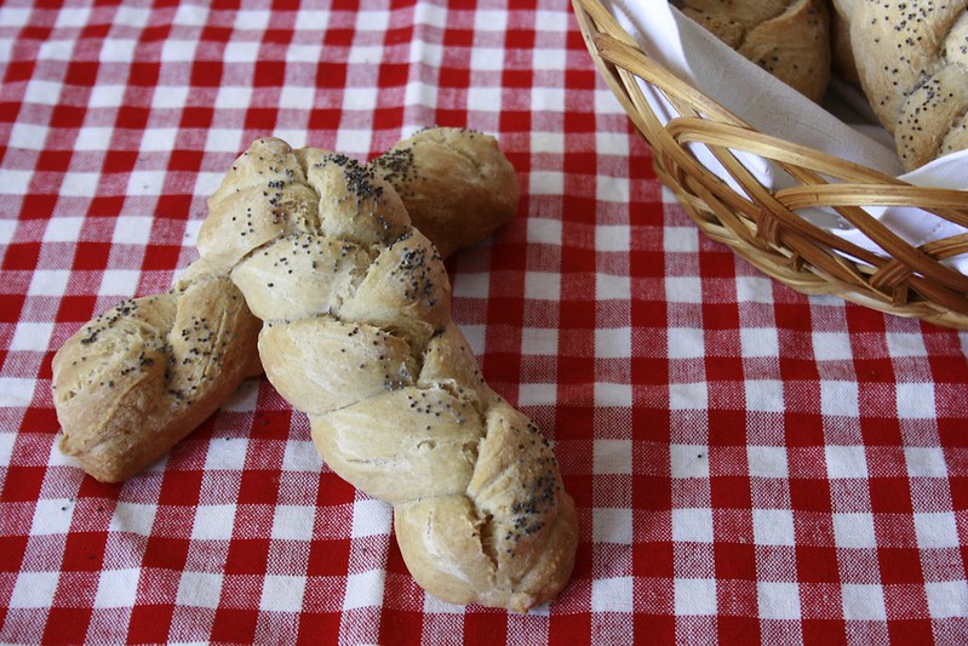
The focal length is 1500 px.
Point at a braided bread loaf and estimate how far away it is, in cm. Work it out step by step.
Pixel: (391, 375)
Endpoints: (246, 153), (537, 600)
Size in pixels = √((537 − 246)² + (600 − 153)²) = 533 px
True size ≈ 14.5 cm
Depth = focal length × true size / size in pixels = 1500 × 14.5 / 533 = 40.8 cm
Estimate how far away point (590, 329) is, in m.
0.471
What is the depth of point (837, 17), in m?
0.485
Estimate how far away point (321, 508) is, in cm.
43.2
